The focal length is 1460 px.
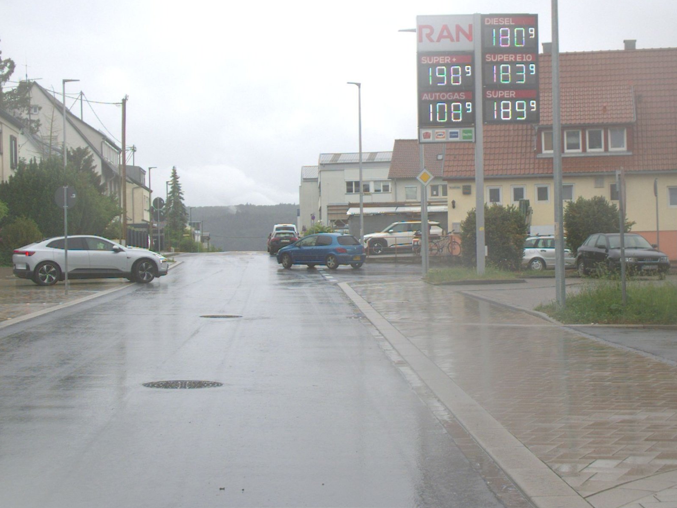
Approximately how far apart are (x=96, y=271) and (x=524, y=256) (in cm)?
1370

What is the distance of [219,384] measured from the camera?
14.9m

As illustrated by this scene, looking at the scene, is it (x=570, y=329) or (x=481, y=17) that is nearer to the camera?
(x=570, y=329)

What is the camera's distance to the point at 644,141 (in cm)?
6490

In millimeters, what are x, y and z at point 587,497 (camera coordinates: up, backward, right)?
(-1380, -8359, 1419)

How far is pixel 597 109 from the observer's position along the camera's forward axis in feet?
215

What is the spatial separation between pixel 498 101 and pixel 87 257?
1354cm

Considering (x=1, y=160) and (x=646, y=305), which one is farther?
(x=1, y=160)

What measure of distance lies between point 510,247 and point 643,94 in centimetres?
2199

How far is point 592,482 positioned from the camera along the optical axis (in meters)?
8.99

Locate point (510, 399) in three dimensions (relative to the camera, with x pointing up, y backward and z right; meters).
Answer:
(-1.30, -13.23, 1.55)

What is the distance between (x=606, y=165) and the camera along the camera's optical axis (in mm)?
64394

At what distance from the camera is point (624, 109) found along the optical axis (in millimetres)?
65239

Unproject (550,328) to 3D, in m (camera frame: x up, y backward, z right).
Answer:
(-1.10, -21.79, 3.15)

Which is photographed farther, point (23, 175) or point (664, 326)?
point (23, 175)

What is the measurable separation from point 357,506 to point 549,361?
28.4ft

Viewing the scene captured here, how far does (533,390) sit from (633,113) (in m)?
52.8

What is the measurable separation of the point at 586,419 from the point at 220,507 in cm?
421

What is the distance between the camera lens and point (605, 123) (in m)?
64.9

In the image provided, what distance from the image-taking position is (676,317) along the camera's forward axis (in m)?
22.7

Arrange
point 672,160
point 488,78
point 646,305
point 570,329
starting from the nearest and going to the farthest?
point 570,329, point 646,305, point 488,78, point 672,160

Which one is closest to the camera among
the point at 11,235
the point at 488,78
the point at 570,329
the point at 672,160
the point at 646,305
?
the point at 570,329

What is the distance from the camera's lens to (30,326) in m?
23.3
